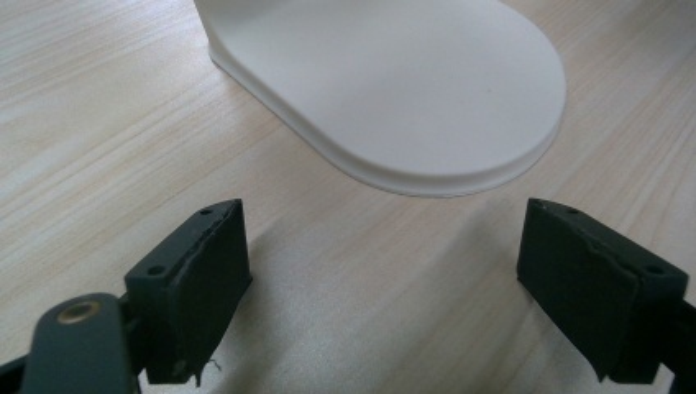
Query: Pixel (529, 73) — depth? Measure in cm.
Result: 14.1 centimeters
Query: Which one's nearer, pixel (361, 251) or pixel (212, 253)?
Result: Pixel (212, 253)
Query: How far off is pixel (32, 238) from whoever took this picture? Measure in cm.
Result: 11.7 centimeters
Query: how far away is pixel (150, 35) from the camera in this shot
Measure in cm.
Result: 16.4 centimeters
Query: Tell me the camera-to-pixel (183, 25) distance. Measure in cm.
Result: 16.7 centimeters
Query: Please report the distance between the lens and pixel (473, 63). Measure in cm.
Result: 14.3 centimeters
